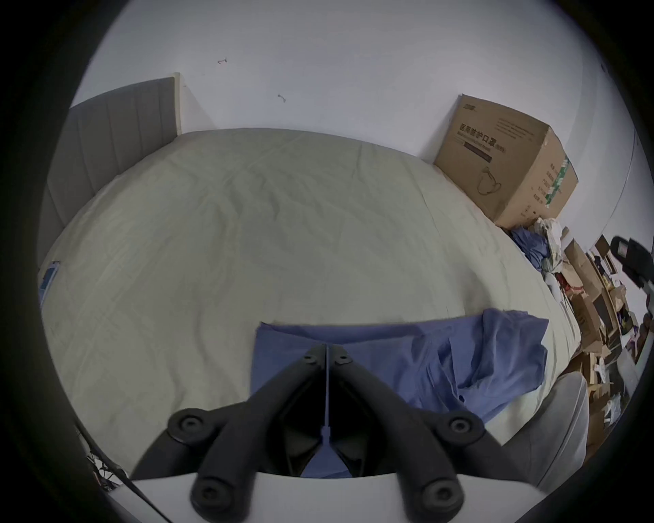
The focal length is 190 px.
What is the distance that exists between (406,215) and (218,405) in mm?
464

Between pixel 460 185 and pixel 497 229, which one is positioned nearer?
pixel 497 229

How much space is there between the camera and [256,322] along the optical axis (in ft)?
0.638

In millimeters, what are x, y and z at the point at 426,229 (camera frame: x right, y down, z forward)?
(220, -73, 389)

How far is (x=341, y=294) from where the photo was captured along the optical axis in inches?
9.45

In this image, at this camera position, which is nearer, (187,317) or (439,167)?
(187,317)

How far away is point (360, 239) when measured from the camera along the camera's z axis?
318 millimetres

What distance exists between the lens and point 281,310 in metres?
0.210

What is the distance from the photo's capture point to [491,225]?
1.789 feet

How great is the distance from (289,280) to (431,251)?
272mm

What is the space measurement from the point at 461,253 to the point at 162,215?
617 millimetres

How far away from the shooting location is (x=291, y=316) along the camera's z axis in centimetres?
20.8

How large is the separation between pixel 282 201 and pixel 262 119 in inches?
31.07

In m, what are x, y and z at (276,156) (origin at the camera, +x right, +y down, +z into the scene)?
(-0.152, -0.316, 0.511)

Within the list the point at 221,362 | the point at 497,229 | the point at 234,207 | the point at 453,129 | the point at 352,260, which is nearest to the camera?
the point at 221,362

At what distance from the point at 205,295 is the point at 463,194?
0.968 m

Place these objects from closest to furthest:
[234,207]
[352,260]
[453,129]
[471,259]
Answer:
[352,260], [234,207], [471,259], [453,129]

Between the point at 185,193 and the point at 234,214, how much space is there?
0.516ft

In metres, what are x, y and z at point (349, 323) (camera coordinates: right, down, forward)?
(0.026, 0.071, 0.215)

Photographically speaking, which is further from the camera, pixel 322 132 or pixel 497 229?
pixel 322 132

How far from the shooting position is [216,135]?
2.162 feet

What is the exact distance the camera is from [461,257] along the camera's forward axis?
350 millimetres

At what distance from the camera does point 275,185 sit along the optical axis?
38.8 cm
